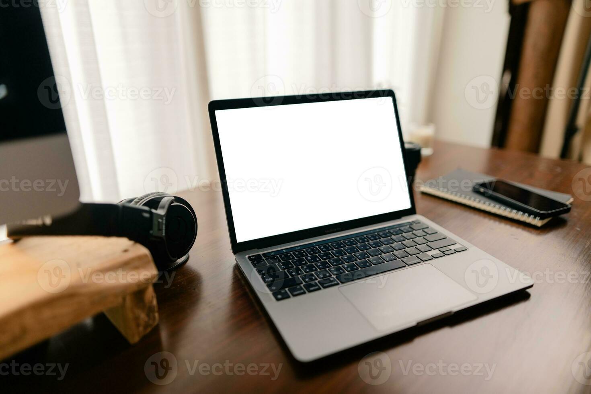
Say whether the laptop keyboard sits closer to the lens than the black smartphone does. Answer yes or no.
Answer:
yes
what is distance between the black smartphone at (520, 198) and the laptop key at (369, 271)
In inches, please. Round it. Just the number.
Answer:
13
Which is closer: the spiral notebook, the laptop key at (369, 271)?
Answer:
laptop key
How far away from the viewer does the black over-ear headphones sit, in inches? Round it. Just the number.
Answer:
17
